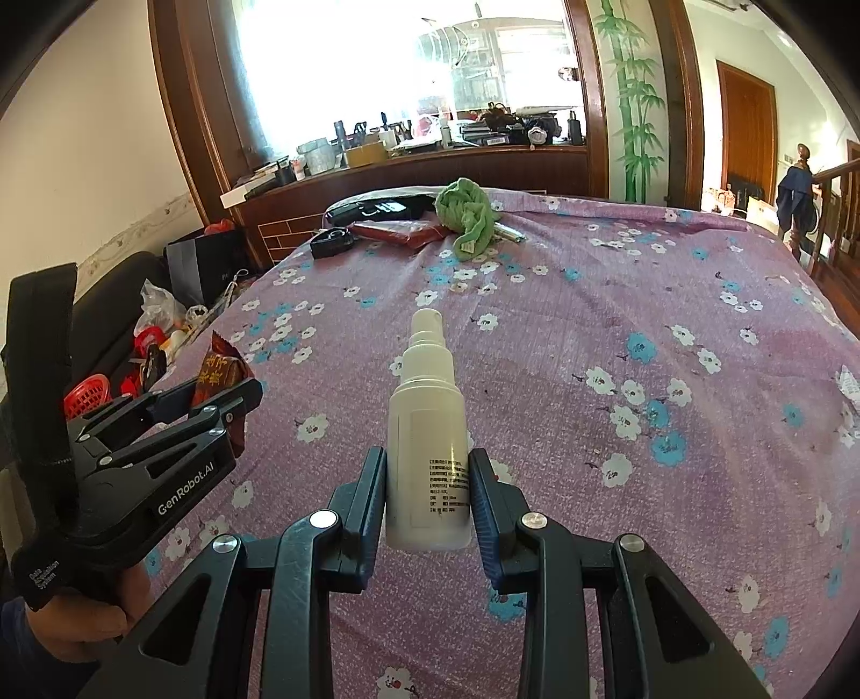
Ranking the wrapper and the white spray bottle by depth, the farther comes out as the wrapper.
The physical width of the white spray bottle comes out to 28 mm.
